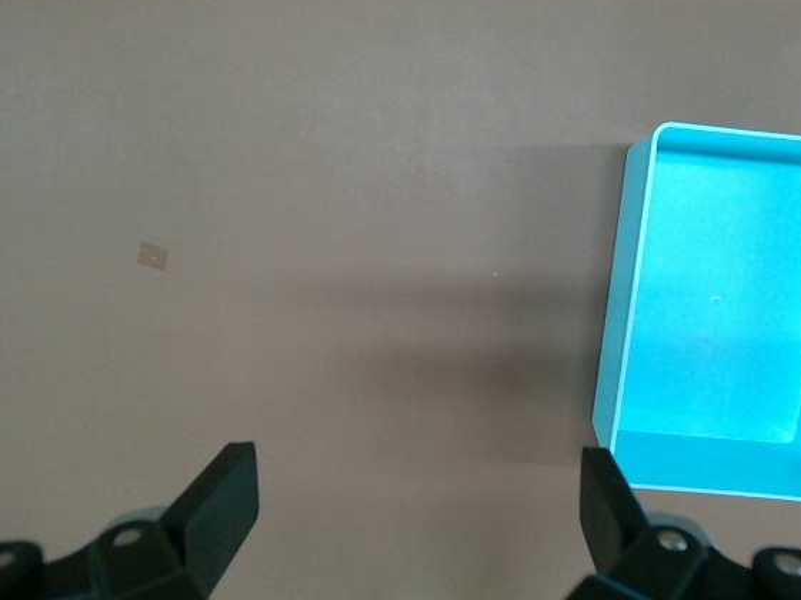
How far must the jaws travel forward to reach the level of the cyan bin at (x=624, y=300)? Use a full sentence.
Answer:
Only counting the approach direction, the cyan bin at (x=624, y=300) is forward of the fingertip plane by 33.1 cm.
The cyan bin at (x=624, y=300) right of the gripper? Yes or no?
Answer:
Yes
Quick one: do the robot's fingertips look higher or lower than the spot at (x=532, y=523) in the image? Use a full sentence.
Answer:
The robot's fingertips are higher in the image.
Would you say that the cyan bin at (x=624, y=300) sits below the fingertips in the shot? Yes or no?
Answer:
No.
